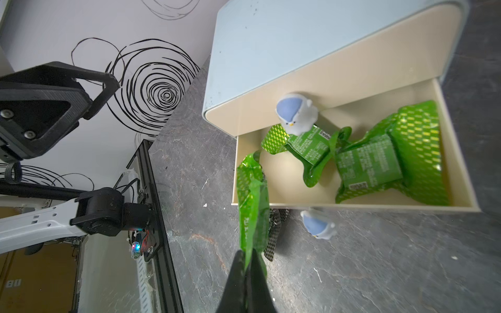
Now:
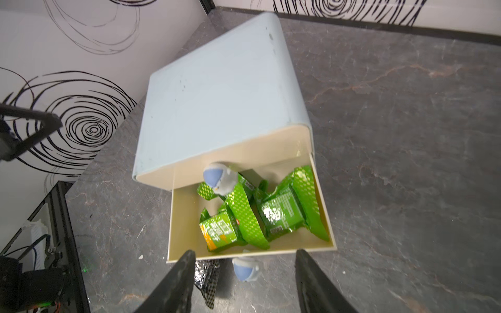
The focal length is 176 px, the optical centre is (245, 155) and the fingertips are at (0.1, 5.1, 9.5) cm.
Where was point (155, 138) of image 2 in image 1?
[223, 70]
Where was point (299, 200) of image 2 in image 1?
[399, 152]
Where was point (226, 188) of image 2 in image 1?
[303, 126]
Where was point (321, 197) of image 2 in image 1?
[453, 142]
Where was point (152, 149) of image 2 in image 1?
[220, 82]
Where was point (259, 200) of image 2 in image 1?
[337, 149]
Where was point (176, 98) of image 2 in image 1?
[245, 23]
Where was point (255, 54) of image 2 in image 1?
out of view
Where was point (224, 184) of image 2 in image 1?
[302, 119]
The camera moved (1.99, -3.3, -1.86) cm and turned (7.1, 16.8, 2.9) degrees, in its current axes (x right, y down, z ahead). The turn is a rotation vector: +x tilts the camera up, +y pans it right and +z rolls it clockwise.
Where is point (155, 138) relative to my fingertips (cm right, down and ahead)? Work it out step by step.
Same point in image 1: (223, 70)
Lens distortion: small, but non-square pixels can throw off triangulation
Estimated depth ≈ 17.3 cm
Right of the camera = (x − centre x) × depth ÷ focal length = (155 − 245) × 17.3 ÷ 176 = -8.8 cm
Down from the camera = (y − centre y) × depth ÷ focal length = (138 − 155) × 17.3 ÷ 176 = -1.7 cm
From the fingertips = (right, down, depth) − fingertips = (-8.8, -1.7, 17.3) − (0.1, 5.1, 9.5) = (-8.9, -6.8, 7.8) cm
Between the fingers? no
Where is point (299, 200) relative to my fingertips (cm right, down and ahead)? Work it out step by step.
Same point in image 1: (399, 152)
Lens distortion: small, but non-square pixels can throw off triangulation
Estimated depth ≈ 18.5 cm
Right of the camera ≈ 5.7 cm
Down from the camera ≈ 4.4 cm
From the fingertips = (right, down, depth) − fingertips = (5.7, 4.4, 18.5) − (0.1, 5.1, 9.5) = (5.6, -0.7, 9.0) cm
Between the fingers? no
